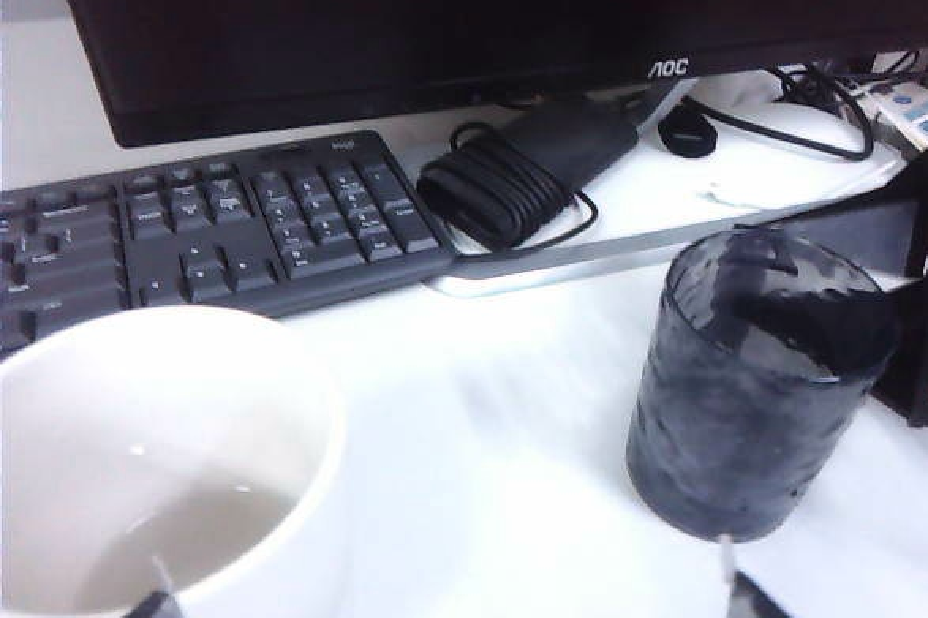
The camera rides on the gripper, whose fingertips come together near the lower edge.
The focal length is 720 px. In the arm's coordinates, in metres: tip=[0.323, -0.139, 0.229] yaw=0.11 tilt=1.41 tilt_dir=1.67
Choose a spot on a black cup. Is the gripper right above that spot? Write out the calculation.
Black cup: pixel (775, 332)
Going straight down, the gripper lands: below the image
Gap right in the image ≈ 0.100 m
Gap up in the image ≈ 0.141 m
Image right, in the arm's axes = (cos(yaw), sin(yaw)) = (cos(0.11), sin(0.11)) = (0.994, 0.110)
Image up, in the arm's axes = (-sin(yaw), cos(yaw)) = (-0.110, 0.994)
Move = gap right · image right + gap up · image up = 0.100 · (0.994, 0.110) + 0.141 · (-0.110, 0.994) = (0.084, 0.151) m
New position = tip + move = (0.323, -0.139) + (0.084, 0.151) = (0.407, 0.012) m
Length of the move = √(0.084² + 0.151²) = 0.173 m
Lined up (within 0.02 m)? 0.173 ≥ 0.02, so no
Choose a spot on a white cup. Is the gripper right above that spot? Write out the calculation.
White cup: pixel (174, 435)
Going straight down, the gripper lands: below the image
Gap right in the image ≈ -0.084 m
Gap up in the image ≈ 0.087 m
Image right, in the arm's axes = (cos(yaw), sin(yaw)) = (cos(0.11), sin(0.11)) = (0.994, 0.110)
Image up, in the arm's axes = (-sin(yaw), cos(yaw)) = (-0.110, 0.994)
Move = gap right · image right + gap up · image up = -0.084 · (0.994, 0.110) + 0.087 · (-0.110, 0.994) = (-0.093, 0.077) m
New position = tip + move = (0.323, -0.139) + (-0.093, 0.077) = (0.230, -0.062) m
Length of the move = √((-0.093)² + 0.077²) = 0.121 m
Lined up (within 0.02 m)? 0.121 ≥ 0.02, so no
